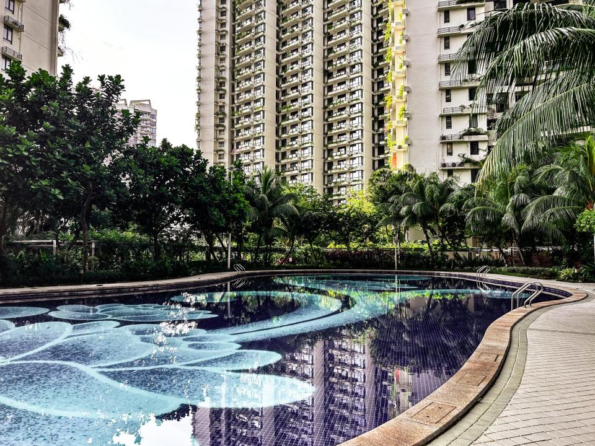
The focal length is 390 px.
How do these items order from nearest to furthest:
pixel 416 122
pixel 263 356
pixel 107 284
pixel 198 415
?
pixel 198 415 → pixel 263 356 → pixel 107 284 → pixel 416 122

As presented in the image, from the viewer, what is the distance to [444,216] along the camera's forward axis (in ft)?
77.4

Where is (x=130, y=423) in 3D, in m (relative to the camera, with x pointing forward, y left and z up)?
(3.85, 1.66, -2.00)

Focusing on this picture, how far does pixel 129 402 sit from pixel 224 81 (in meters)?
59.8

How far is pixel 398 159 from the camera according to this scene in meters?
38.6

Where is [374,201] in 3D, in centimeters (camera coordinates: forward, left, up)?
(2802, -559, 155)

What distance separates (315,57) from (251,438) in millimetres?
55233

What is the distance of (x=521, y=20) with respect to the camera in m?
6.78

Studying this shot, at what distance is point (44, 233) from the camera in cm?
1905

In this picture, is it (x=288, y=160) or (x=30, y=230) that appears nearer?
(x=30, y=230)

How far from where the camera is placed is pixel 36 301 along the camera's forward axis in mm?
11398

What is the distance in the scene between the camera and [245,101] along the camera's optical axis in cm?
5731

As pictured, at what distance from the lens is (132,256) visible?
1803 centimetres

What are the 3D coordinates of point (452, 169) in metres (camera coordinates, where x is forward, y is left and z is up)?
(35.12, -14.09, 4.87)

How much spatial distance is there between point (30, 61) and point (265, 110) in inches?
1194

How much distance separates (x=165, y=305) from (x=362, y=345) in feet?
22.4

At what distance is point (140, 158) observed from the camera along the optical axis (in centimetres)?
1569

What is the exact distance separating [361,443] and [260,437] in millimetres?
1063

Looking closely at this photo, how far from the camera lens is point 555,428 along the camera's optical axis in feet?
9.78

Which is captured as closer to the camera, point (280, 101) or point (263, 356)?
point (263, 356)

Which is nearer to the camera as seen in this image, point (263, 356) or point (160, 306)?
point (263, 356)

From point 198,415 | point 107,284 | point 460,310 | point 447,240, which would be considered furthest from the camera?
point 447,240

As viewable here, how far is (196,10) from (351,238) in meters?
51.6
